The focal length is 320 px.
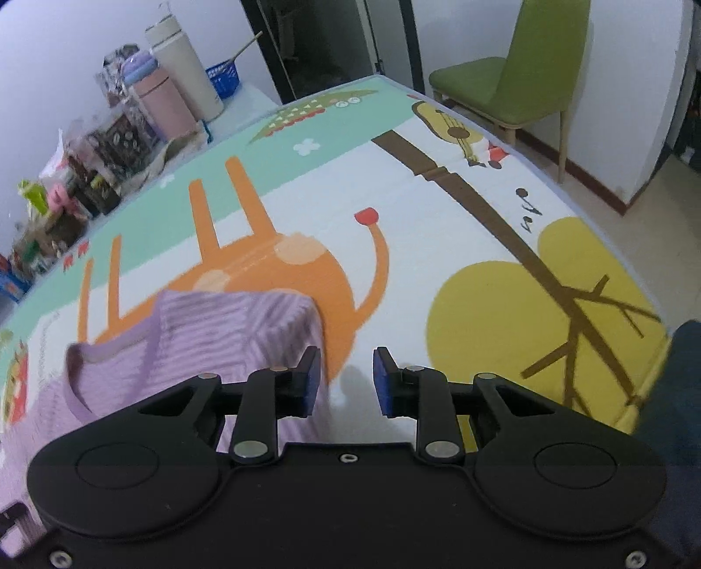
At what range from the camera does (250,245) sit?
1.027 feet

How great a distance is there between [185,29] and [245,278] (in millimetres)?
1134

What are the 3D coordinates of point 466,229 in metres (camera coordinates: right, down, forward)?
(0.102, -0.037, 0.269)

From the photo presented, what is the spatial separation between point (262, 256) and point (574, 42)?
1125mm

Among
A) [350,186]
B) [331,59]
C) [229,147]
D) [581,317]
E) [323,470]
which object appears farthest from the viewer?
[331,59]

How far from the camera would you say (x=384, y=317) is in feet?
0.751

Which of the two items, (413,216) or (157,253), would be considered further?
(157,253)

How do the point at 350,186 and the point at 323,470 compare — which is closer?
the point at 323,470

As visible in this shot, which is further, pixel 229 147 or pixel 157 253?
pixel 229 147

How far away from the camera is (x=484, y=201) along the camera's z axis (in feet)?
0.946

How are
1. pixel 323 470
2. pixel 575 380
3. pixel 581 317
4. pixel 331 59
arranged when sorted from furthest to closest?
pixel 331 59, pixel 581 317, pixel 575 380, pixel 323 470

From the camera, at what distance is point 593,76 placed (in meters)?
0.800

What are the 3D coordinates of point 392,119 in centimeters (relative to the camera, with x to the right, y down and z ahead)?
(6.0, -20.6, 40.7)

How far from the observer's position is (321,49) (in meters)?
2.213

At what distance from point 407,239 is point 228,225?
0.196 m

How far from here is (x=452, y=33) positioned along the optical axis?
1.233 metres

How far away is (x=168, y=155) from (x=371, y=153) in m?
0.380

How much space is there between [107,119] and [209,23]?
0.748 metres

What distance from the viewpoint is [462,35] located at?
120.2 centimetres

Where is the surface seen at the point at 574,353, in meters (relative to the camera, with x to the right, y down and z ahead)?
(0.163, 0.059, 0.190)

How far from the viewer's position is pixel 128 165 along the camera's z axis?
0.495 meters

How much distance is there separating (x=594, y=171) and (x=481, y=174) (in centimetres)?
128.6

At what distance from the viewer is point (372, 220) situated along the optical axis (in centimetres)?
28.9
